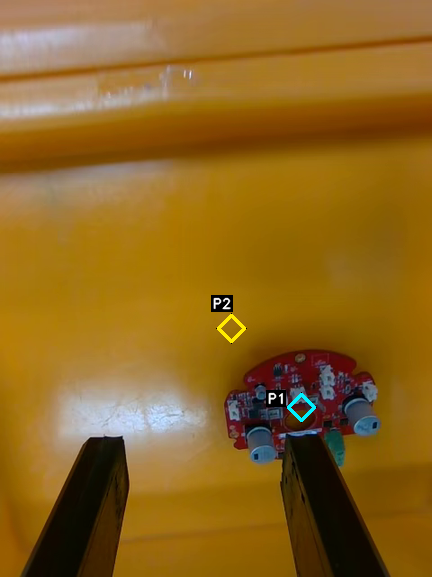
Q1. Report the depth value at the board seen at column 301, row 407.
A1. 0.215 m.

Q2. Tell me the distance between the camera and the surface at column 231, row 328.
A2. 0.207 m.

